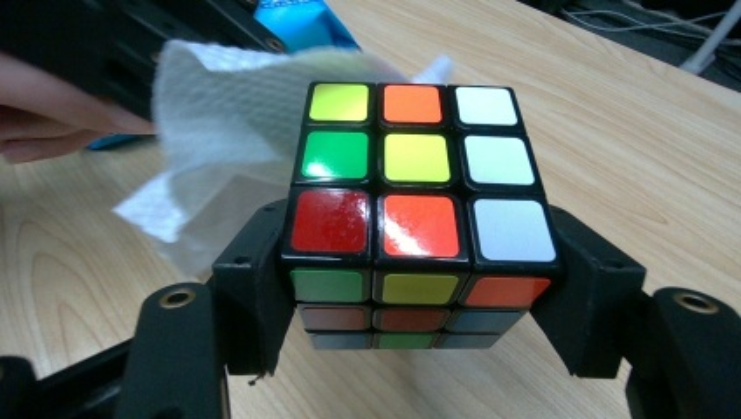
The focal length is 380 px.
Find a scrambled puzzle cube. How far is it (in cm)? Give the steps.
Pixel: (420, 252)
Edges: (287, 215), (549, 215)
Size in the image = 549 - 287 = 262 px
Physical size ≈ 4.8 cm
Distance = focal length · physical size / size in the image = 380 · 4.8 / 262 = 7.0 cm
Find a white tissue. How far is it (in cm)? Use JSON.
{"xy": [250, 126], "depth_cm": 11.1}
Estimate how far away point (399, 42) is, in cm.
35.3
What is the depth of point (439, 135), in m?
0.081
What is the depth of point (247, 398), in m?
0.167
